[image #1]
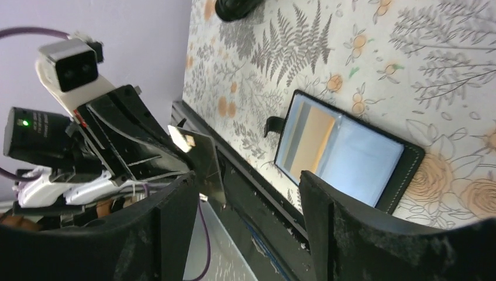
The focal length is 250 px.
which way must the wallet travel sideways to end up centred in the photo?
left

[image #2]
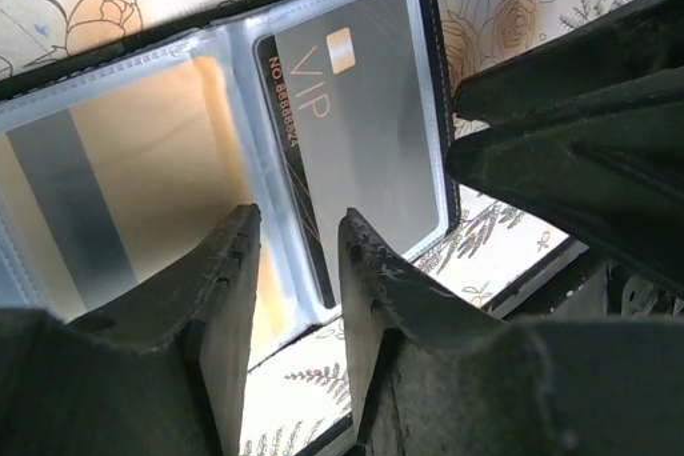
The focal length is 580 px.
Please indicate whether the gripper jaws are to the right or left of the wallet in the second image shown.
right

